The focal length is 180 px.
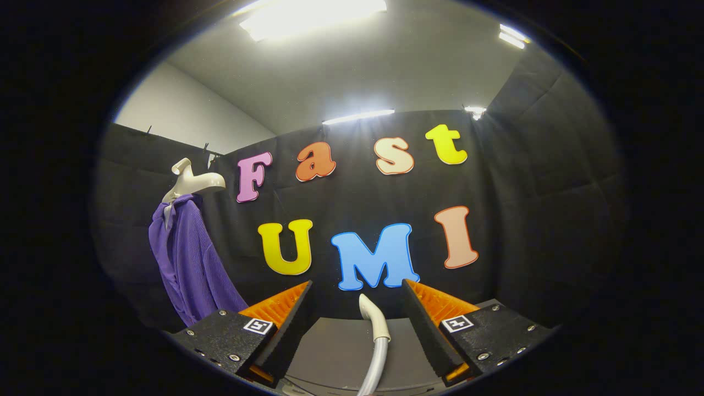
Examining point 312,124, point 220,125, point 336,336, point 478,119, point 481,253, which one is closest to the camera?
point 336,336

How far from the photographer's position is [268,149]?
3.066ft

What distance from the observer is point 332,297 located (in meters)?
0.69

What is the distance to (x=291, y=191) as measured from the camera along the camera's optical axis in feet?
2.81

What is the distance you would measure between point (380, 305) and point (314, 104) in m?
2.71

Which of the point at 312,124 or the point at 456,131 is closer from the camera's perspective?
the point at 456,131

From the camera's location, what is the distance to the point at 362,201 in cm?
77.6

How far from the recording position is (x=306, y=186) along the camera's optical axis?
848mm

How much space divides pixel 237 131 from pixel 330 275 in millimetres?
2291

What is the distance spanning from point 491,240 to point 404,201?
0.44 meters

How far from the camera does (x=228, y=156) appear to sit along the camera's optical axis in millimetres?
973

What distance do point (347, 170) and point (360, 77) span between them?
1.82 m

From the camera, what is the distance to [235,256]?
773 mm

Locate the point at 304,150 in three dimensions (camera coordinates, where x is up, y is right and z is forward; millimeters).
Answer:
(340, -292, 904)

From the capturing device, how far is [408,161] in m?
0.78

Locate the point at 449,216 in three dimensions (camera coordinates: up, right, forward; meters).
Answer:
(-0.055, 0.373, 0.670)

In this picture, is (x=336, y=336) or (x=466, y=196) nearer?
(x=336, y=336)
